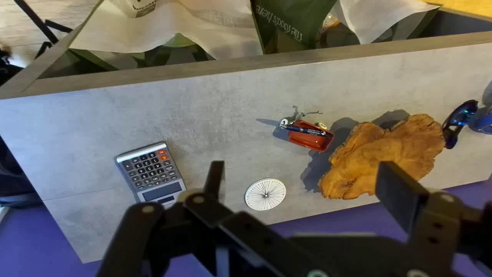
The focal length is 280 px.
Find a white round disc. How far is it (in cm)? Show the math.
Pixel: (265, 193)
Edge pixels: (246, 203), (283, 185)
Apparent span = sqrt((283 - 246)^2 + (203 - 185)^2) = 41 px
Actual span: about 10.4 cm
Depth = focal length * actual span / apparent span = 280 * 10.4 / 41 = 71.0 cm
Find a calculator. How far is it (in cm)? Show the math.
Pixel: (146, 164)
Edge pixels: (130, 186), (175, 165)
Apparent span = sqrt((175 - 130)^2 + (186 - 165)^2) = 50 px
Actual span: about 10.5 cm
Depth = focal length * actual span / apparent span = 280 * 10.5 / 50 = 58.8 cm
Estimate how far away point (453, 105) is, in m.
0.682
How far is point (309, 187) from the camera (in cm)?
72.8
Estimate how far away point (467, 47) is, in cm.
59.5
